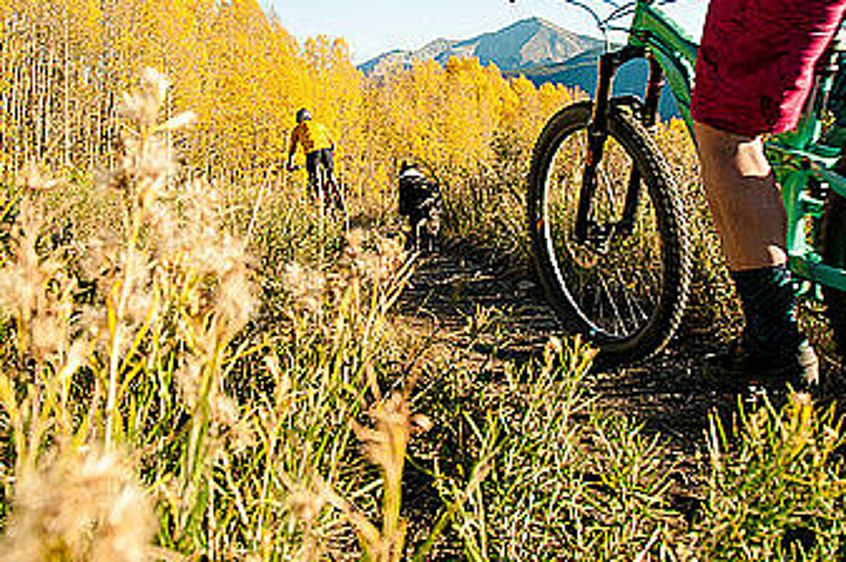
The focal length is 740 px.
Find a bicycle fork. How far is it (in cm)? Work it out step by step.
Location: (601, 139)
Opposite edges: (596, 242), (626, 48)
Size in pixels = sqrt((626 - 596)^2 + (242 - 48)^2) = 196 px
Actual size ≈ 48.3 cm
Depth = focal length * actual size / size in pixels = 740 * 48.3 / 196 = 182.4 cm
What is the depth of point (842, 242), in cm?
125.7
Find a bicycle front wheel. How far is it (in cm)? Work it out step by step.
Location: (616, 237)
Opposite edges: (576, 104), (636, 357)
Size in pixels = sqrt((636 - 576)^2 + (357 - 104)^2) = 260 px
Actual size ≈ 68.3 cm
Depth = focal length * actual size / size in pixels = 740 * 68.3 / 260 = 194.4 cm
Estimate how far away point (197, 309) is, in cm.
67.4
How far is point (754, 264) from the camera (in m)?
1.257
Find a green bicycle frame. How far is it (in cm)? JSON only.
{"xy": [822, 179], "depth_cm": 125.8}
